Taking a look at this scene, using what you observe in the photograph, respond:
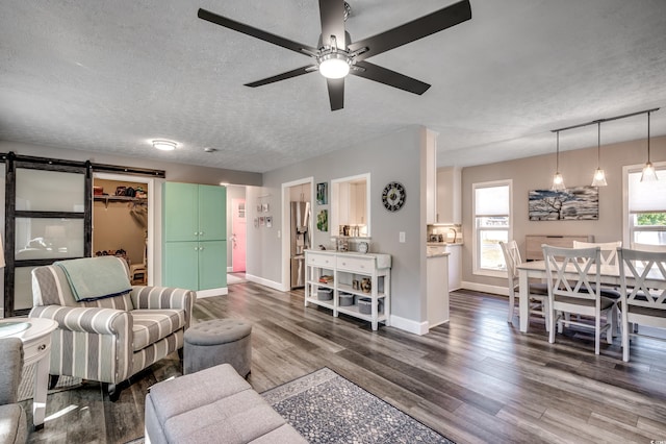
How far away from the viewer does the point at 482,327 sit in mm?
3818

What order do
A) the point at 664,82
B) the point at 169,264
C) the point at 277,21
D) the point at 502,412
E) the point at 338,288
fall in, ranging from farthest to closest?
the point at 169,264 > the point at 338,288 > the point at 664,82 > the point at 502,412 > the point at 277,21

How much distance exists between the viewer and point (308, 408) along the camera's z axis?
215 cm

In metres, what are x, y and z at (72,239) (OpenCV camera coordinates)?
(-4.11, 0.27, 4.66)

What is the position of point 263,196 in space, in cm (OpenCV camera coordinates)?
(-157, -58, 670)

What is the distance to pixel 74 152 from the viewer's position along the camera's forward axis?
15.4ft

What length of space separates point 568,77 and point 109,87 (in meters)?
3.94

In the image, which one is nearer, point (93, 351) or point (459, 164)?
point (93, 351)

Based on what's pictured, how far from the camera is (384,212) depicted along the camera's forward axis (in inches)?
160

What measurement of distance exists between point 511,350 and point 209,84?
3953 millimetres

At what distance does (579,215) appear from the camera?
4.82 m

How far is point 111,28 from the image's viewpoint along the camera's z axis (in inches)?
71.9

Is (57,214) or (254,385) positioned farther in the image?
(57,214)

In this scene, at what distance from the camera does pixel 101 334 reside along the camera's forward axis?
2.24m

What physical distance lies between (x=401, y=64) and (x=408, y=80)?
458 mm

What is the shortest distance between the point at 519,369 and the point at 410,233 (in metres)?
1.73

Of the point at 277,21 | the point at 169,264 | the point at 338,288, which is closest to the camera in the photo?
the point at 277,21

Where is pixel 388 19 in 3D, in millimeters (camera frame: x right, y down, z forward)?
(331, -1204, 1756)

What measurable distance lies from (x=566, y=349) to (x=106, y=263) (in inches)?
191

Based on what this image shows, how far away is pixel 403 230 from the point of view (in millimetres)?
3811

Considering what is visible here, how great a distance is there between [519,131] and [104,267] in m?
5.13

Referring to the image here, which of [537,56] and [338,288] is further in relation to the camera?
[338,288]

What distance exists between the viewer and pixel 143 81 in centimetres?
251
